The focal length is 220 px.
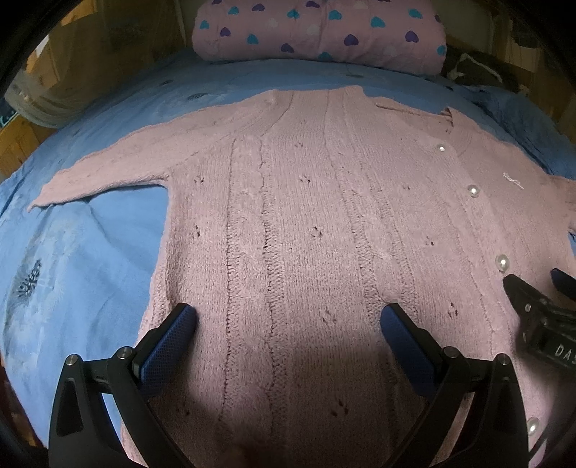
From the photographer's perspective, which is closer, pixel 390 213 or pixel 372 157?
pixel 390 213

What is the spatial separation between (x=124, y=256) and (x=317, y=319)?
150 mm

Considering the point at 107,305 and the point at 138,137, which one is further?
the point at 138,137

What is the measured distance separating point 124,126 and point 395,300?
0.51 meters

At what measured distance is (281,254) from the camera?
127 mm

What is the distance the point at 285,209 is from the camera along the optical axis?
0.476ft

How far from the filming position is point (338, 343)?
0.323 feet

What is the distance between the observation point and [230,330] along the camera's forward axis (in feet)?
0.34

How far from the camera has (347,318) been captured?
0.10 metres

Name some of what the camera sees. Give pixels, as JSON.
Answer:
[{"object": "pink cable-knit cardigan", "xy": [295, 223]}, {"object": "blue bed sheet", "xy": [90, 259]}]

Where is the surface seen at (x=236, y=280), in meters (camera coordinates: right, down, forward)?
(-0.028, 0.022, 0.120)

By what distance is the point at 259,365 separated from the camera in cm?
9.4

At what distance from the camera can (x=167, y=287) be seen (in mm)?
115

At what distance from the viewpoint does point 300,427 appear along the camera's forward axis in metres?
0.07

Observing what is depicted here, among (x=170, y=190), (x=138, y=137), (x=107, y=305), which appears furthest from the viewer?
(x=138, y=137)

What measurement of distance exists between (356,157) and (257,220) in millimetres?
104

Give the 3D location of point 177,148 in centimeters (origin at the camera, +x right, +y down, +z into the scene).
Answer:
(-11.7, -9.9, 20.2)

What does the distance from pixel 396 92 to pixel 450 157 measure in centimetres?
28.4
